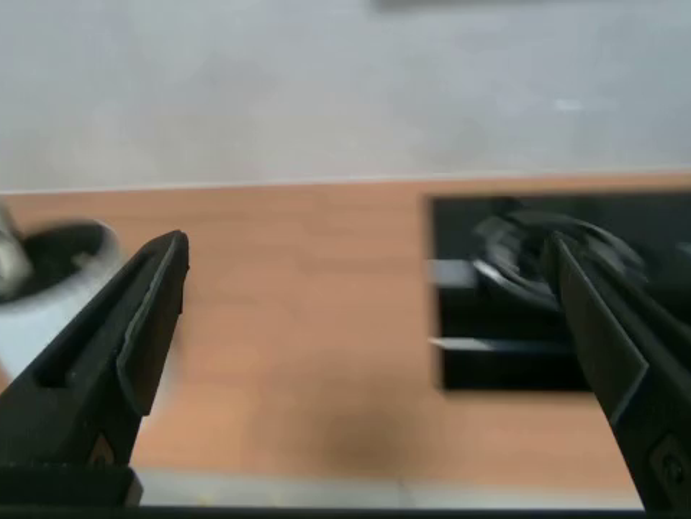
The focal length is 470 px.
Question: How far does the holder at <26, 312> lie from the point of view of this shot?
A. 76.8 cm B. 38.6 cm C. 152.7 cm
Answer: B

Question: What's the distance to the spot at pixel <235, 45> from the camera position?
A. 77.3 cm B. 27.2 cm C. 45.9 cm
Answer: A

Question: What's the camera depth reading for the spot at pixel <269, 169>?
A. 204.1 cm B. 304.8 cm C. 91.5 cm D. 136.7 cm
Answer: C

